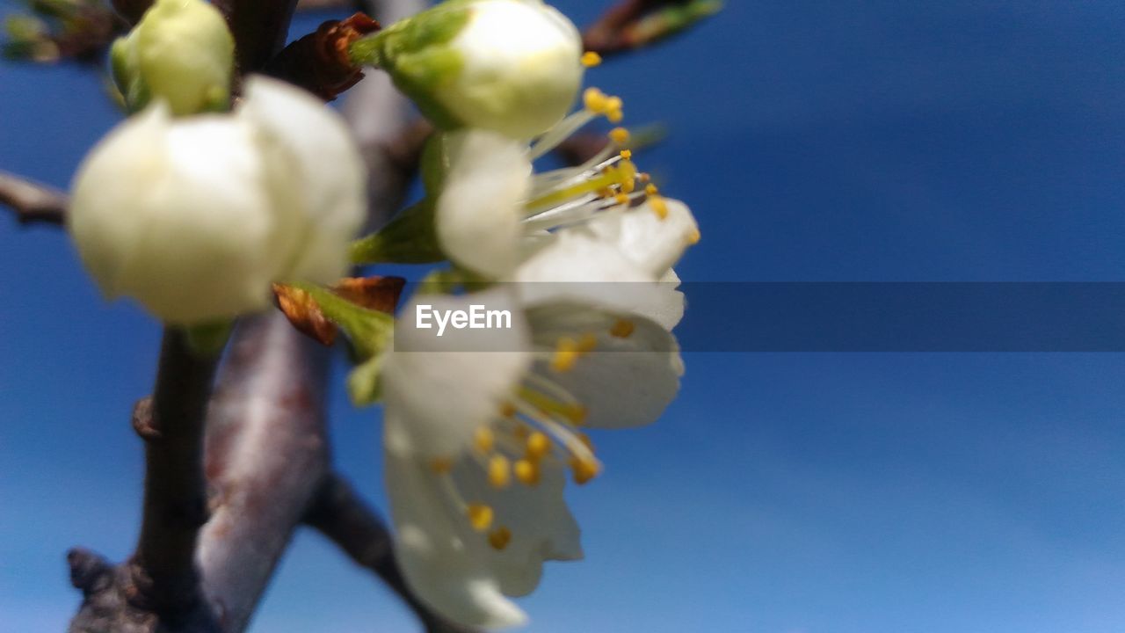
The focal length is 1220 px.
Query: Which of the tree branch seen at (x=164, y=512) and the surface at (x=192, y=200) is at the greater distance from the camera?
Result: The tree branch seen at (x=164, y=512).
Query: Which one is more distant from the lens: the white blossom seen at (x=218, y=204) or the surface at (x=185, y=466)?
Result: Farther: the surface at (x=185, y=466)
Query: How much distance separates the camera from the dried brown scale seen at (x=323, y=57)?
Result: 6.2 cm from the camera.
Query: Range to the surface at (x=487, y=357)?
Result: Around 5.5 cm.
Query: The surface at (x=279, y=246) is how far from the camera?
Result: Its depth is about 4.8 cm.
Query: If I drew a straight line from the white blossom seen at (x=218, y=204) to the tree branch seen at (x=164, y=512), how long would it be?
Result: I'd say 3.1 cm.
